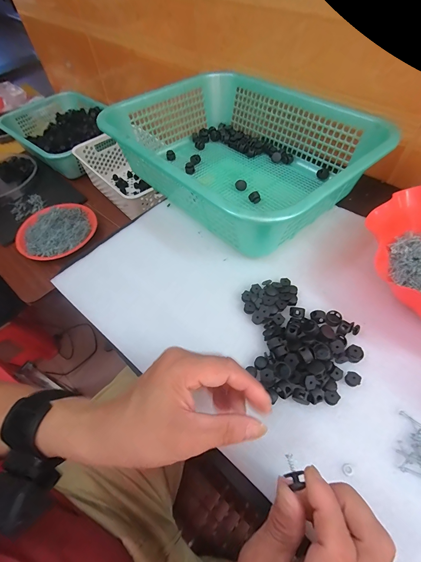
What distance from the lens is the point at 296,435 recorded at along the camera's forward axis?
265mm

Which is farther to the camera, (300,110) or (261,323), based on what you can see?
(300,110)

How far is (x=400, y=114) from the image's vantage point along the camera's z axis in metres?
0.411

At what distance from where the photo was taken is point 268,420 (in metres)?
0.273

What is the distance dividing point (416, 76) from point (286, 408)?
0.457 meters

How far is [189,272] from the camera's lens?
39.0 cm

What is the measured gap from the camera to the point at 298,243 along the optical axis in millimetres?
395

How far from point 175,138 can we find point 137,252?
0.291m

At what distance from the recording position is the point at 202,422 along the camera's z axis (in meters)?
0.203

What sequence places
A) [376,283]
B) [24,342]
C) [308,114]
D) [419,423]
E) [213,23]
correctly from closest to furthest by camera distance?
[419,423], [376,283], [308,114], [213,23], [24,342]

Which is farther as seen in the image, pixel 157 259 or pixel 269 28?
pixel 269 28

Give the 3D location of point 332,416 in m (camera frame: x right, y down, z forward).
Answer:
(0.119, 0.132, 0.274)

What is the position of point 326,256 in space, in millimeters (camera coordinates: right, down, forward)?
(157, -33, 382)

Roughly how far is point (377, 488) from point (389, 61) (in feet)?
1.676

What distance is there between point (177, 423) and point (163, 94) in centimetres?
54.7

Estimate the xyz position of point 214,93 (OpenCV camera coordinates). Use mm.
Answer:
(8, -375, 562)

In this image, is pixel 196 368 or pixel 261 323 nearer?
pixel 196 368

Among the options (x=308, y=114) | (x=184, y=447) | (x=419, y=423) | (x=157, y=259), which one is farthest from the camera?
(x=308, y=114)

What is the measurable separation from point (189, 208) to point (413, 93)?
0.349 metres

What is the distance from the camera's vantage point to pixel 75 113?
1.049 m

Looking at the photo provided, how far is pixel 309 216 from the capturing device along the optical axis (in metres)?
0.367

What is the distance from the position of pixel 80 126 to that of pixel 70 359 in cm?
83.4

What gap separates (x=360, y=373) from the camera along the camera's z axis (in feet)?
0.965
